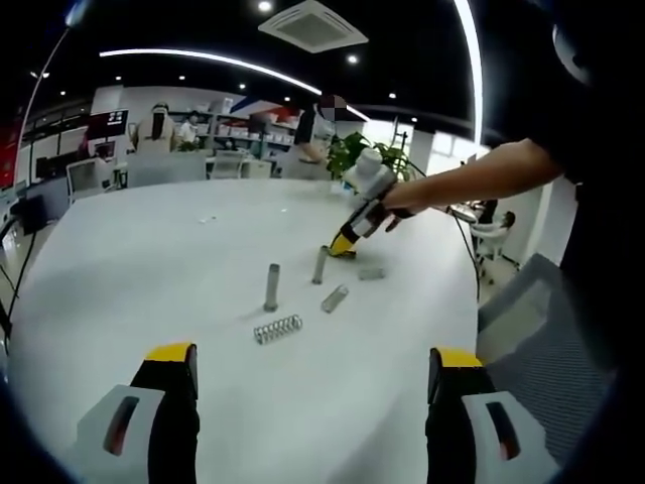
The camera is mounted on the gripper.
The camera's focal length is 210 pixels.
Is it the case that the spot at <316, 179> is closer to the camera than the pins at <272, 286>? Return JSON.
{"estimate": false}
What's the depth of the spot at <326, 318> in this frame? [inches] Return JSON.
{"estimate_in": 10}
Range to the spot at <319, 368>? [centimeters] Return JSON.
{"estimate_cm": 18}
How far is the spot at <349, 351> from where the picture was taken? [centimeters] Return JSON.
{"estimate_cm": 20}
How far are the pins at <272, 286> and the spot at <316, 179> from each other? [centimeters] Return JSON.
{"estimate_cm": 140}
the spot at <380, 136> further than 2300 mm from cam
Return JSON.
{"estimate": true}
